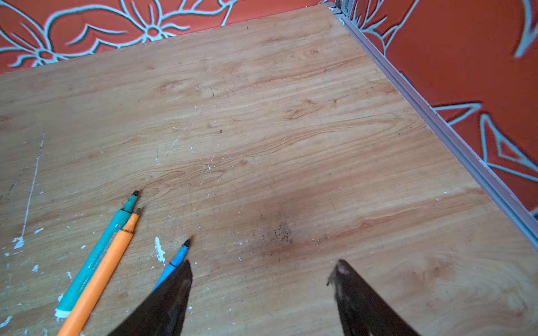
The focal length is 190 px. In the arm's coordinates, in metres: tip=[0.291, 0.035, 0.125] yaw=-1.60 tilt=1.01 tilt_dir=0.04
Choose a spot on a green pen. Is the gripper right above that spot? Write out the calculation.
Green pen: pixel (70, 299)
Going straight down, the gripper lands at: (272, 276)
Offset right in the picture ≈ -0.194 m
Offset up in the picture ≈ -0.017 m
Picture right, in the arm's axes = (cos(yaw), sin(yaw)) = (cos(-1.60), sin(-1.60)) = (-0.029, -1.000)
Picture up, in the arm's axes = (-sin(yaw), cos(yaw)) = (1.000, -0.029)
Move = offset right × picture right + offset up × picture up = -0.194 × (-0.029, -1.000) + (-0.017) × (1.000, -0.029) = (-0.011, 0.194) m
Goal = tip + move = (0.291, 0.035) + (-0.011, 0.194) = (0.280, 0.229) m
Length of the move = √((-0.011)² + 0.194²) = 0.194 m
Lined up (within 0.02 m)? 0.194 ≥ 0.02, so no
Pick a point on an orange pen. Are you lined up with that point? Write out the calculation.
Orange pen: pixel (111, 258)
Going straight down, the gripper lands at: (272, 276)
Offset right in the picture ≈ -0.167 m
Offset up in the picture ≈ 0.016 m
Picture right, in the arm's axes = (cos(yaw), sin(yaw)) = (cos(-1.60), sin(-1.60)) = (-0.029, -1.000)
Picture up, in the arm's axes = (-sin(yaw), cos(yaw)) = (1.000, -0.029)
Move = offset right × picture right + offset up × picture up = -0.167 × (-0.029, -1.000) + 0.016 × (1.000, -0.029) = (0.021, 0.167) m
Goal = tip + move = (0.291, 0.035) + (0.021, 0.167) = (0.312, 0.202) m
Length of the move = √(0.021² + 0.167²) = 0.168 m
Lined up (within 0.02 m)? 0.168 ≥ 0.02, so no
